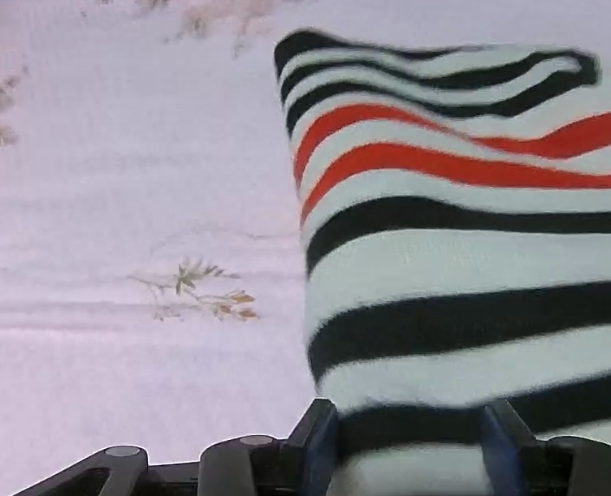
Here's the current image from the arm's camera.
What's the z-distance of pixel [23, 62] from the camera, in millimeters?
around 461 millimeters
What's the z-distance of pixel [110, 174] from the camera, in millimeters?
around 340 millimeters
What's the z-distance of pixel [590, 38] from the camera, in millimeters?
around 420 millimeters
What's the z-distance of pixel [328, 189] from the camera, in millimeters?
around 236 millimeters
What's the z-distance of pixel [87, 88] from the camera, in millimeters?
around 417 millimeters
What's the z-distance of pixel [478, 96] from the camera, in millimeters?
around 310 millimeters
